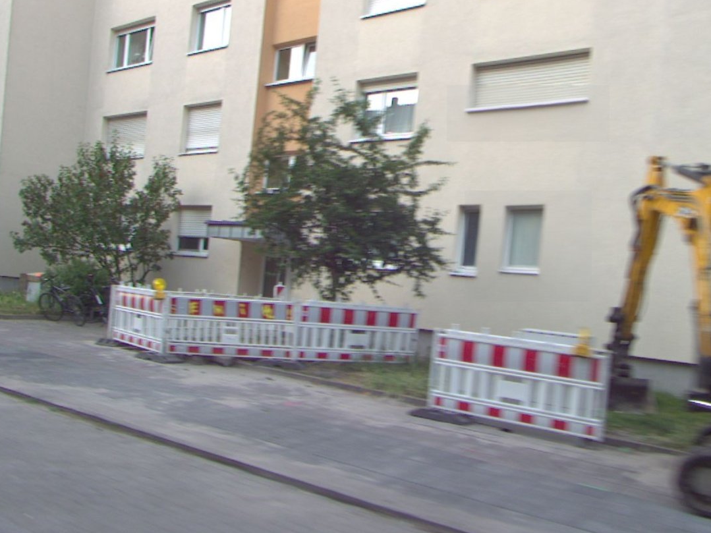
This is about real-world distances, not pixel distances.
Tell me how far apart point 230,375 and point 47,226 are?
10.2 meters

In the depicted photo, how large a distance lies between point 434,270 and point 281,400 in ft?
19.4

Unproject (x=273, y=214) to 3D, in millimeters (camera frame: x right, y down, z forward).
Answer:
(-1383, -829, 11253)

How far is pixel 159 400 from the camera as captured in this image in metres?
7.70

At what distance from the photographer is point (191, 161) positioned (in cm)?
1903

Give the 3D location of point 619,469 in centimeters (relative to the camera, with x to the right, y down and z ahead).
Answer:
(263, 194, 618)

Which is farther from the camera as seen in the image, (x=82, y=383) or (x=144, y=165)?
(x=144, y=165)

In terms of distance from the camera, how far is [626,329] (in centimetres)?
870

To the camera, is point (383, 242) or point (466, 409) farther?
point (383, 242)

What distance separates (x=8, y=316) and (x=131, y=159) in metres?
5.08

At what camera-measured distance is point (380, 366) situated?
34.6ft

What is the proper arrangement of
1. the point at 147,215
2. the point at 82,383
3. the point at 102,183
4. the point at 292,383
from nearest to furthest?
1. the point at 82,383
2. the point at 292,383
3. the point at 102,183
4. the point at 147,215

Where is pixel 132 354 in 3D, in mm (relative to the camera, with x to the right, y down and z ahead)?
(-3814, 1468, 11373)

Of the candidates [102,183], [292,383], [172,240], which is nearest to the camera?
[292,383]

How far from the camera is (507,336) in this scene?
40.4ft

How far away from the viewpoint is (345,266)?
11827 millimetres

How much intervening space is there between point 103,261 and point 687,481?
1613 cm

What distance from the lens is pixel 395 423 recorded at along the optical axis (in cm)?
751

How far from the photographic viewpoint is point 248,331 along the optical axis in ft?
48.9

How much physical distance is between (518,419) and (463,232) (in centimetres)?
649

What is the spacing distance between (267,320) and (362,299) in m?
4.20

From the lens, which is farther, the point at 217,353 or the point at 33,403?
the point at 217,353

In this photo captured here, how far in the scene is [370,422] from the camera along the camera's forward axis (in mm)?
7522
